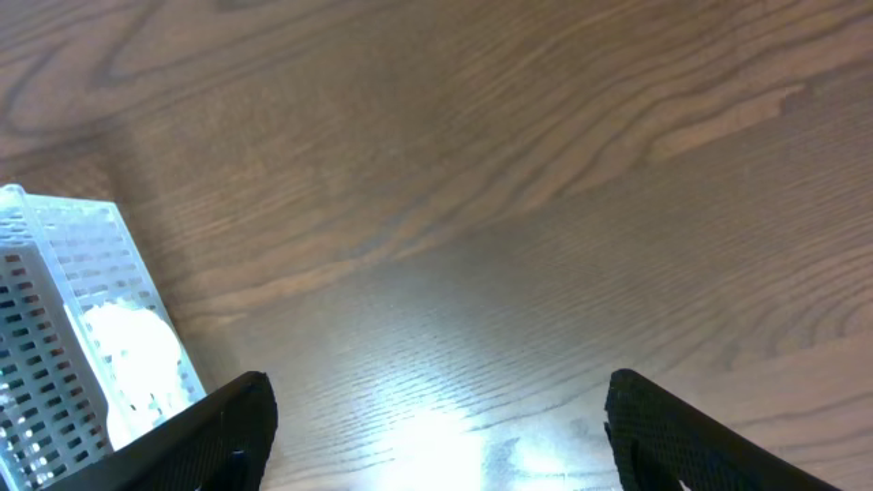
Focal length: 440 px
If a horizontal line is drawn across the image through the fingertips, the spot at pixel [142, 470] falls below it.
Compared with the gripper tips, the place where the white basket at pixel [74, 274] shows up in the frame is higher.
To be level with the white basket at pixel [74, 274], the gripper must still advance 21.2 cm.
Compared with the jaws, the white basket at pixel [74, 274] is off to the left.
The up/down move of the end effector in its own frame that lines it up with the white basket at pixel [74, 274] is 8.5 cm down.
